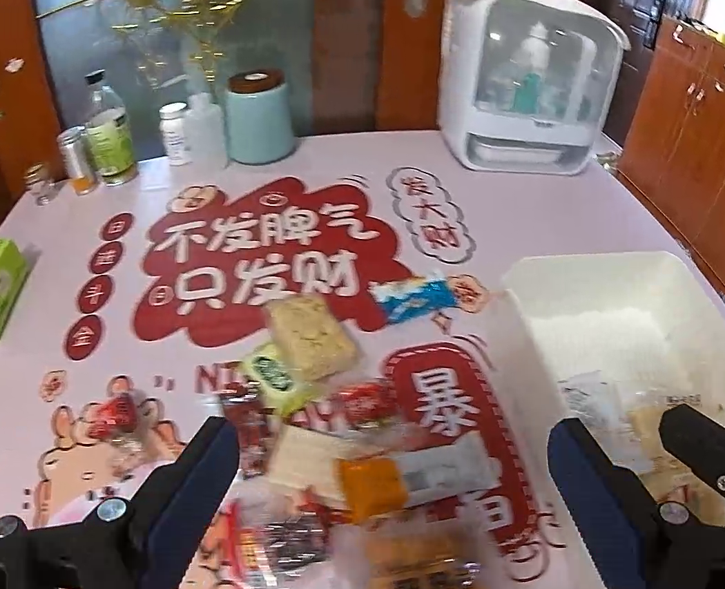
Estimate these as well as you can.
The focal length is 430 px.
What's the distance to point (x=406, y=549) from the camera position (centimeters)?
around 24.4 cm

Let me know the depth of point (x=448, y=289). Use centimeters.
around 44.0 cm

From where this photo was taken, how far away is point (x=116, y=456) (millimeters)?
around 312 mm

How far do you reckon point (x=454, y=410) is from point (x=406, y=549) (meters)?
around 0.142 m

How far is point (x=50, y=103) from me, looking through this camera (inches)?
around 21.2 in

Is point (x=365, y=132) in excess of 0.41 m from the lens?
yep

